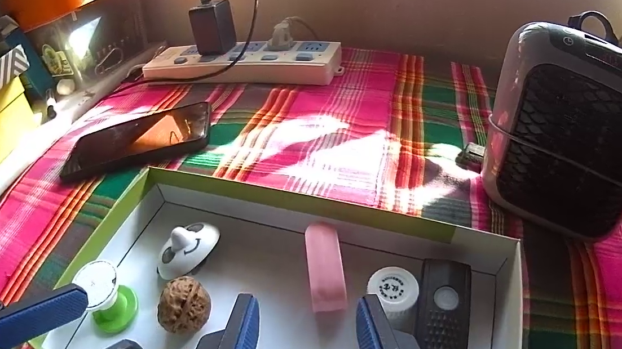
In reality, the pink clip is 0.018 m wide.
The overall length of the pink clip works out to 0.048 m.
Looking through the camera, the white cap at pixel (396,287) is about 0.169 m away.
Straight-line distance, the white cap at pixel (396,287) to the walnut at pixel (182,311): 0.109 m.
